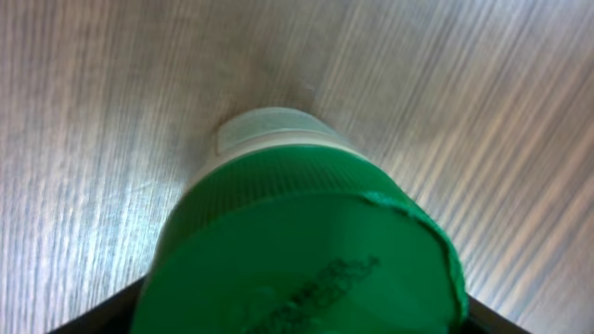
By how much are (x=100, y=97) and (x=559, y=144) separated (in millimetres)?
221

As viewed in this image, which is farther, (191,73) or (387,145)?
(387,145)

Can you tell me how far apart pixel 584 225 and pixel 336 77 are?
0.595 feet

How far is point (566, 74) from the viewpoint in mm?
144

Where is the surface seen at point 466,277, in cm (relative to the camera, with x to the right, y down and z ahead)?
(10.4, 6.8, 18.0)

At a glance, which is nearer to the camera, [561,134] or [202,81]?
[202,81]

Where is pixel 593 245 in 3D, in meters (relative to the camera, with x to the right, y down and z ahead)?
(0.187, 0.050, 0.187)

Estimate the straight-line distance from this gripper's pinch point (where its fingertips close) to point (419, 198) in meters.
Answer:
0.091

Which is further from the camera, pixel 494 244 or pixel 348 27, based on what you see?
pixel 494 244

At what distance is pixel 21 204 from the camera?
0.419ft

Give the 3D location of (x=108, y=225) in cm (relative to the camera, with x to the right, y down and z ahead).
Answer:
(-8.5, 2.7, 13.6)

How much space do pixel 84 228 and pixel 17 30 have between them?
0.082m

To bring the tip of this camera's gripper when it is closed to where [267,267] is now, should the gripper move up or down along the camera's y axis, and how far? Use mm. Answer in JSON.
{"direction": "up", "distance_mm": 16}

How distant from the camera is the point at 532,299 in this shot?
0.644ft

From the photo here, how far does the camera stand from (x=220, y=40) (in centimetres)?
11.8

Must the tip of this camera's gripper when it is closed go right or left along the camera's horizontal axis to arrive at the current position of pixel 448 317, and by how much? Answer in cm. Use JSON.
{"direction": "right", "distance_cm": 3.2}

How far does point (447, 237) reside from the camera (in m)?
0.167

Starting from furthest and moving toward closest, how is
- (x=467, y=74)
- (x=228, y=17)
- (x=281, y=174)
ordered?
(x=467, y=74) → (x=228, y=17) → (x=281, y=174)

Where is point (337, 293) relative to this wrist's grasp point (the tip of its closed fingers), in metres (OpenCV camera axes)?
(0.008, -0.011, -0.039)

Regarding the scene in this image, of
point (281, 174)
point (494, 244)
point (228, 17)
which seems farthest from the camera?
point (494, 244)

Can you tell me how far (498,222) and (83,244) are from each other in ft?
0.707

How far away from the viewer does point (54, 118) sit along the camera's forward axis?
0.118 meters

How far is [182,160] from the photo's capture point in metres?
0.131

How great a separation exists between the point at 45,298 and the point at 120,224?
0.056 metres

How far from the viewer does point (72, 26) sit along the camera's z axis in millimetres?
109

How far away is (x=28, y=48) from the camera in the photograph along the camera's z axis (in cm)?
10.9

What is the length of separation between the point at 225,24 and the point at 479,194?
0.151 m
